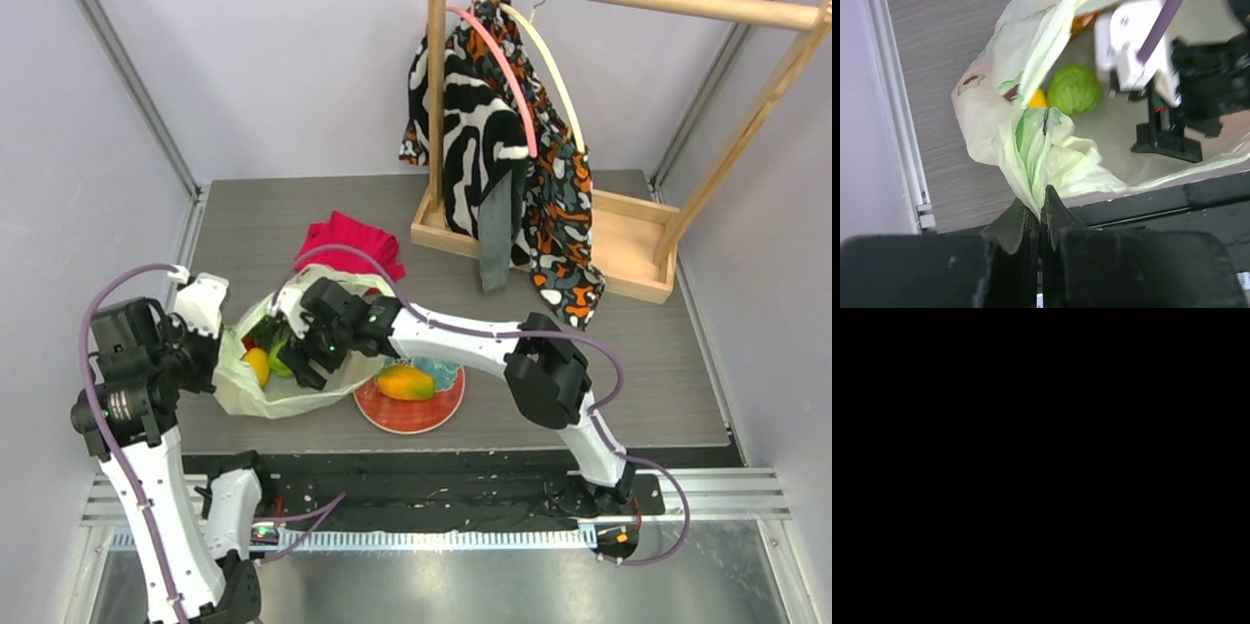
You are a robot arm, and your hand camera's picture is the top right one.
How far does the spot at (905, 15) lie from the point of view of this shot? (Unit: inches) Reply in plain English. 17.8 inches or so.
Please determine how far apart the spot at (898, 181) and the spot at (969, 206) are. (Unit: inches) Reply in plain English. About 5.8 inches.
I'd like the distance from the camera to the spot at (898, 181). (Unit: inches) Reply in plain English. I'd estimate 19.1 inches.
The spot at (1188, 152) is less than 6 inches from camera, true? No.
